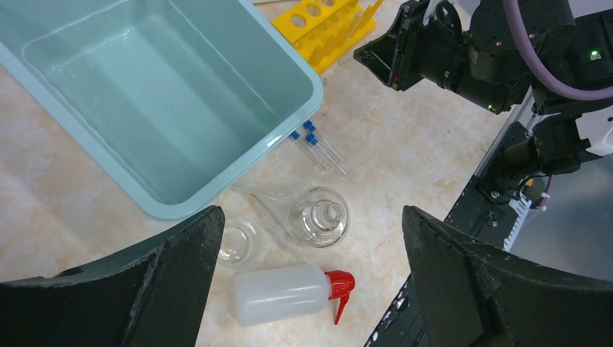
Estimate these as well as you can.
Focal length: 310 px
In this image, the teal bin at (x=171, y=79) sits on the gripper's left.
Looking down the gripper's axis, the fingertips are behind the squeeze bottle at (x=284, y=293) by four centimetres.
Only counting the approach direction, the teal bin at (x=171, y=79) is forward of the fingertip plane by twenty-nine centimetres.
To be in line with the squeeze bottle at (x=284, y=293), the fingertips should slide three centimetres left.
